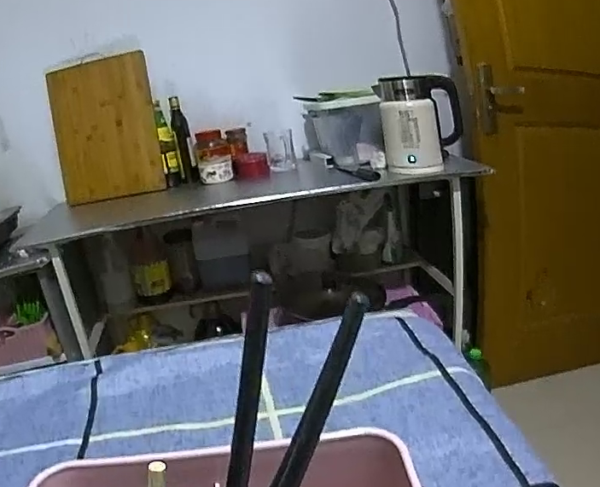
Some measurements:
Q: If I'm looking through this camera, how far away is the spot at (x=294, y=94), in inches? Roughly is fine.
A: 63
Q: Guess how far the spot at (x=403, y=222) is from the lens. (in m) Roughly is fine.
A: 1.67
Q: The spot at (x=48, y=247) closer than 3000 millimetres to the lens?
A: Yep.
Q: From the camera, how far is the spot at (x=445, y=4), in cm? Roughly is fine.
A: 136
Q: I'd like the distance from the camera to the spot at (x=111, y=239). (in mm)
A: 1442
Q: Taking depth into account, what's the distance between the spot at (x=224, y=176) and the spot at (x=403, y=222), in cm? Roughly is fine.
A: 58
